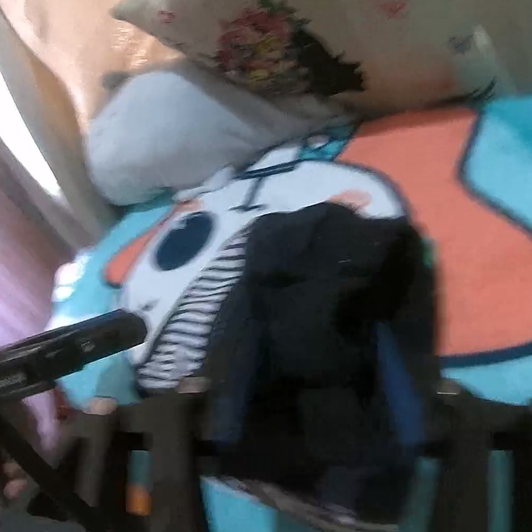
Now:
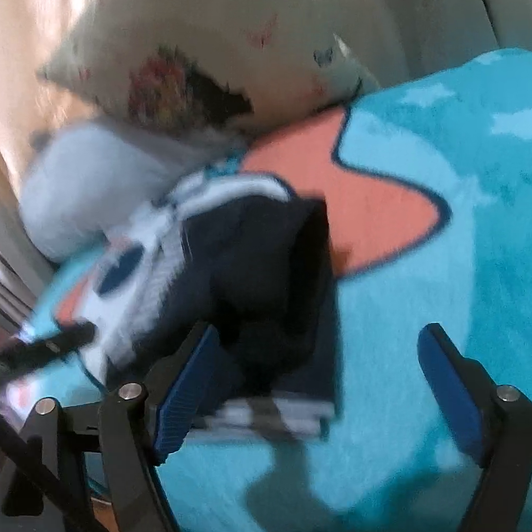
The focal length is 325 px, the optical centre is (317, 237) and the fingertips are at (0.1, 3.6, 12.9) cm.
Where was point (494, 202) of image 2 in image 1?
out of view
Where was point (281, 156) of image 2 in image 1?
[393, 153]
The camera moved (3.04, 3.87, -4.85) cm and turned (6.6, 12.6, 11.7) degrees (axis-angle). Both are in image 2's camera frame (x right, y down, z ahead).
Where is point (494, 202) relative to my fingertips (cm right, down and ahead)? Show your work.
Match in image 1: out of view, so can't triangulate
Estimated depth: about 17.6 cm
Right of the camera: about 10.8 cm
Down from the camera: about -2.2 cm
Offset = (right, down, depth) - fingertips = (10.8, -2.2, 17.6) - (0.1, 3.6, 12.9) = (10.7, -5.8, 4.7) cm
Would closing now pinch that exact spot? no
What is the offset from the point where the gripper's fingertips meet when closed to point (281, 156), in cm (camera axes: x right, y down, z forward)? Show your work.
Match in image 1: (393, 153)
Lens distortion: small
Without the rotation = (393, 153) rotated by (-6.6, -12.6, -11.7) degrees = (306, 187)
Shift in y = 187 - 156 = 31 px
Pixels from centre = 187 - 237 = -50 px
Depth = (focal length * move down - pixels from centre * move ahead) / shift = (325 * 3.87 - (-50) * (-4.85)) / 31 = (1257.75 - 242.5) / 31 = 1015.25 / 31 = 32.8 cm
Right of the camera: about -3.8 cm
Down from the camera: about -8.4 cm
Offset = (right, down, depth) - fingertips = (-3.8, -8.4, 32.8) - (0.1, 3.6, 12.9) = (-3.9, -12.0, 19.9) cm
Would closing now pinch that exact spot? no
